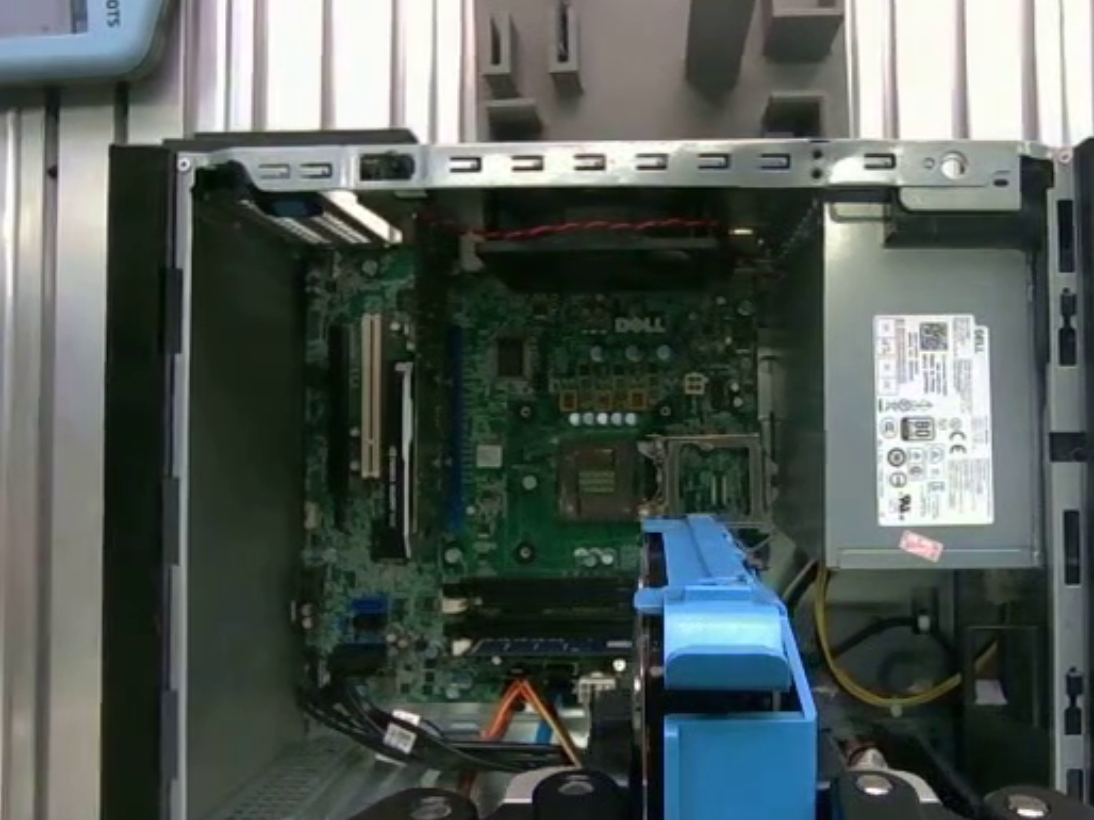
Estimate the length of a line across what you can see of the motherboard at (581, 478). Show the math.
Actual size ≈ 24.4 cm
Opposite edges: (307, 470), (767, 485)
Apparent size = √((767 - 307)² + (485 - 470)²) = 460 px
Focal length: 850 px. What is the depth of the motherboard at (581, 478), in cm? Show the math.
Distance from the camera = focal length · actual size / apparent size = 850 · 24.4 / 460 = 45.1 cm
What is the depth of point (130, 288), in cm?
29.7
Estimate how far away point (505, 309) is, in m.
0.455
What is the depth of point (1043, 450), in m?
0.306
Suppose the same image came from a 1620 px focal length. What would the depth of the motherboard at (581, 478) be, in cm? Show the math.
Distance from the camera = focal length · actual size / apparent size = 1620 · 24.4 / 460 = 85.9 cm
